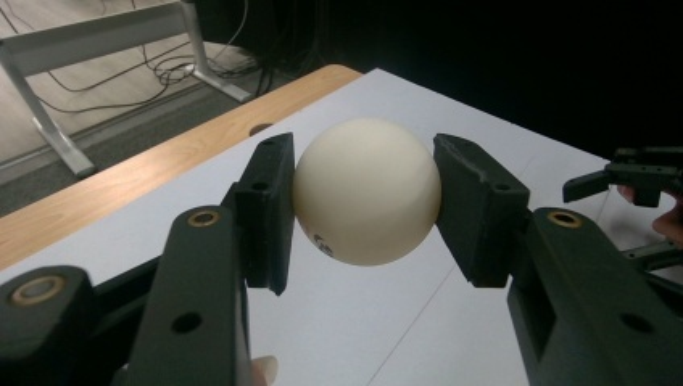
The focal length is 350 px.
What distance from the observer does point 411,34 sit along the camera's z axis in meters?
1.357

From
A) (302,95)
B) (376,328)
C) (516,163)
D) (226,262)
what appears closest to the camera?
(226,262)

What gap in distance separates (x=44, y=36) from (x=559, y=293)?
1.840 metres

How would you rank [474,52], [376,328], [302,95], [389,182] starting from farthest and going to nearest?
[474,52], [302,95], [376,328], [389,182]

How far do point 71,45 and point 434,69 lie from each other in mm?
1461

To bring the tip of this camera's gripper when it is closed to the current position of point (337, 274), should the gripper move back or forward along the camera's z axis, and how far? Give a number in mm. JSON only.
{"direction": "forward", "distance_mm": 214}

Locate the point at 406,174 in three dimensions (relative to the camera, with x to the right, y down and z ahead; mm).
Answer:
(19, -5, 100)

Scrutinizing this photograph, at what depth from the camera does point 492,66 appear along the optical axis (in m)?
1.154

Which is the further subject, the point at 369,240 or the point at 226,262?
the point at 369,240

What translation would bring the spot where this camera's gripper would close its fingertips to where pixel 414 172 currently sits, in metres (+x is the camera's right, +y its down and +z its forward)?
(0.017, -0.001, -0.007)

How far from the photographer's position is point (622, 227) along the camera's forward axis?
38.1 centimetres

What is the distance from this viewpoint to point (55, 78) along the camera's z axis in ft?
6.285

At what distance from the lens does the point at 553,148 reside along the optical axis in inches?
18.80

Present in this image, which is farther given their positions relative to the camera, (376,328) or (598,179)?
(598,179)

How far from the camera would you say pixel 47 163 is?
1408mm

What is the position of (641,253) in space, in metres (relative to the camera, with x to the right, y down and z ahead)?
(0.233, 0.047, 0.268)

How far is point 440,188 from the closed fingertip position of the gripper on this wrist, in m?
0.026

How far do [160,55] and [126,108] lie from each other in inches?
24.48

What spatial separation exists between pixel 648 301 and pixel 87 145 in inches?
73.57

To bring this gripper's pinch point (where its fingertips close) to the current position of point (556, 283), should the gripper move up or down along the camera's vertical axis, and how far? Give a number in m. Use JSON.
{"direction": "down", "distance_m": 0.021}

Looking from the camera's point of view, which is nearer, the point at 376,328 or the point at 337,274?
the point at 376,328

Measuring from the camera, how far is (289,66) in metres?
1.904

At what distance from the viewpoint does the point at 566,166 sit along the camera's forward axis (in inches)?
17.72

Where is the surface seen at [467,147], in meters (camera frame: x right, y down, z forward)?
(0.037, -0.014, 0.103)

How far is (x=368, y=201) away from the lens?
9.7cm

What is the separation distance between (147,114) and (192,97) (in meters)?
0.248

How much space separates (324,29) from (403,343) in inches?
58.10
